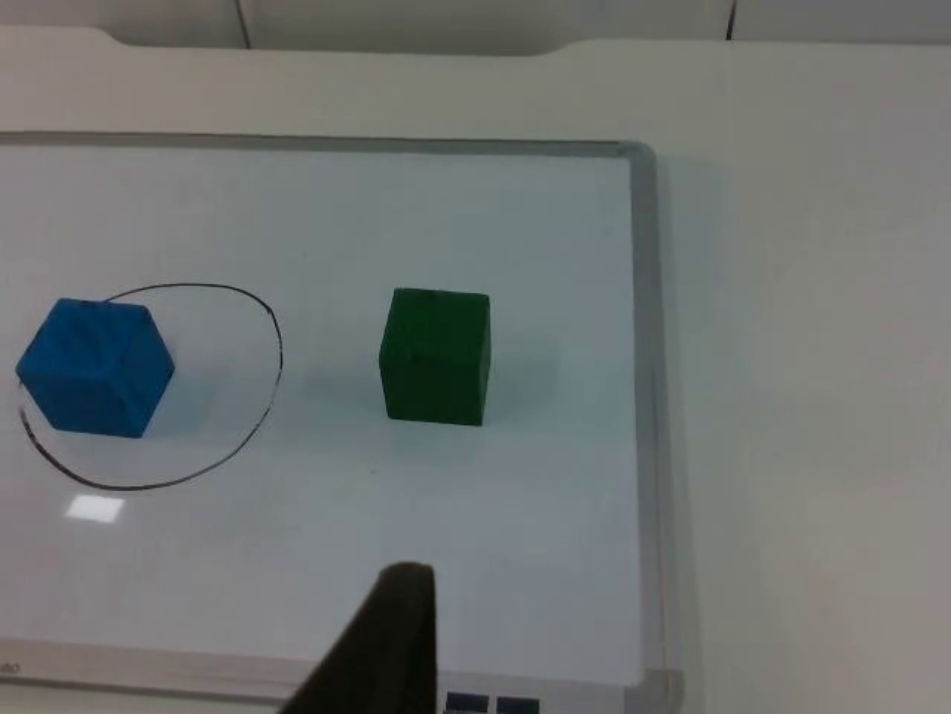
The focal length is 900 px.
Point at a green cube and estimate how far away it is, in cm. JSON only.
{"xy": [434, 356], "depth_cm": 43.2}
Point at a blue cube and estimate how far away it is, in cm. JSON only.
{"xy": [97, 368], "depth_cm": 43.9}
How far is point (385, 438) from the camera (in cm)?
46.8
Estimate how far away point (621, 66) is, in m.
0.687
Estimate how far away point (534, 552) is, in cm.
42.2
